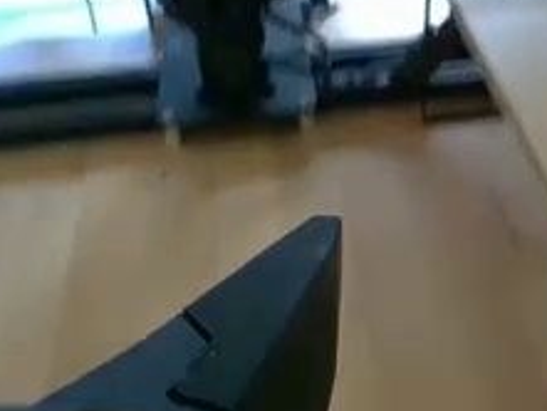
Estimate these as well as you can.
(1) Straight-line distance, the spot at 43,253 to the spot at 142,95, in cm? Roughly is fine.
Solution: around 18 cm
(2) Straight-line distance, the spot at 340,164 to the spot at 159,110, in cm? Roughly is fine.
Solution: around 15 cm
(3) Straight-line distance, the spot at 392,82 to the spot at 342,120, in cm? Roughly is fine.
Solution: around 5 cm
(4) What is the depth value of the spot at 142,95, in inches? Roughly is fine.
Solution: around 27 in
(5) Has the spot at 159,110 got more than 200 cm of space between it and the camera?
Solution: no
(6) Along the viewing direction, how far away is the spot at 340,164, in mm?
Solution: around 616 mm
